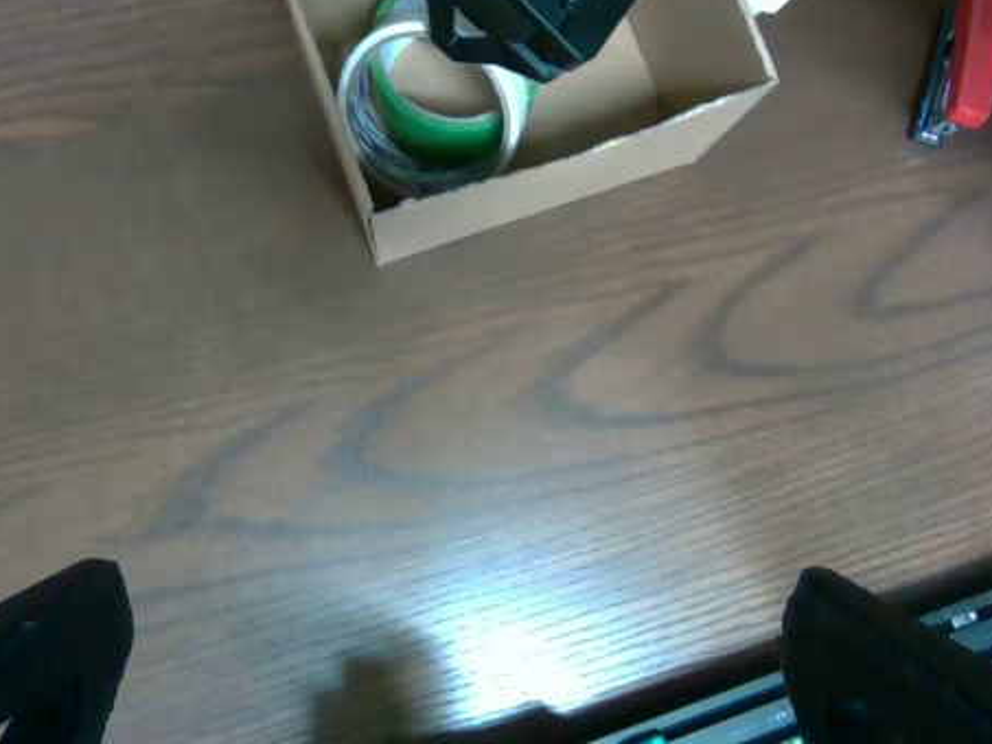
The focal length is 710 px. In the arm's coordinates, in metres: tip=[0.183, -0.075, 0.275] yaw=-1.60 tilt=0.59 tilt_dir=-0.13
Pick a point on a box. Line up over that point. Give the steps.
Box: pixel (697, 33)
Spot straight below the gripper: (412, 485)
Gap right in the picture ≈ 0.138 m
Gap up in the picture ≈ 0.229 m
Picture right, in the arm's axes = (cos(yaw), sin(yaw)) = (cos(-1.60), sin(-1.60)) = (-0.029, -1.000)
Picture up, in the arm's axes = (-sin(yaw), cos(yaw)) = (1.000, -0.029)
Move = gap right × picture right + gap up × picture up = 0.138 × (-0.029, -1.000) + 0.229 × (1.000, -0.029) = (0.225, -0.145) m
Goal = tip + move = (0.183, -0.075) + (0.225, -0.145) = (0.408, -0.220) m
Distance to move = √(0.225² + (-0.145)²) = 0.268 m
Lined up to begin with (within 0.02 m)? 0.268 ≥ 0.02, so no
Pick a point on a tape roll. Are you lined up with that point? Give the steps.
Tape roll: pixel (450, 141)
Spot straight below the gripper: (412, 485)
Gap right in the picture ≈ 0.015 m
Gap up in the picture ≈ 0.179 m
Picture right, in the arm's axes = (cos(yaw), sin(yaw)) = (cos(-1.60), sin(-1.60)) = (-0.029, -1.000)
Picture up, in the arm's axes = (-sin(yaw), cos(yaw)) = (1.000, -0.029)
Move = gap right × picture right + gap up × picture up = 0.015 × (-0.029, -1.000) + 0.179 × (1.000, -0.029) = (0.179, -0.020) m
Goal = tip + move = (0.183, -0.075) + (0.179, -0.020) = (0.362, -0.095) m
Distance to move = √(0.179² + (-0.020)²) = 0.180 m
Lined up (within 0.02 m)? 0.180 ≥ 0.02, so no
